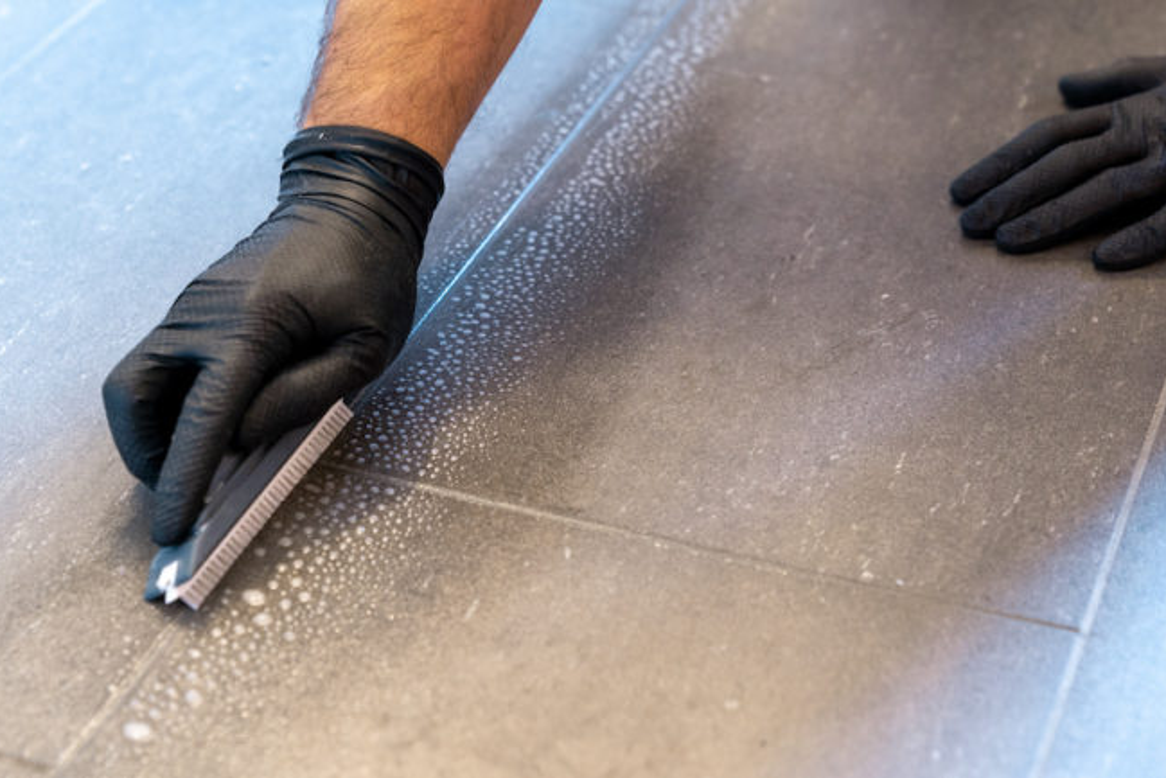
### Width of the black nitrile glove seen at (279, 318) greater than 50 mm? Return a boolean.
true

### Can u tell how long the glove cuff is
about 75 mm

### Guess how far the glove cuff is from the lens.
about 858 mm

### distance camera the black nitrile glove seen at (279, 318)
about 804 mm

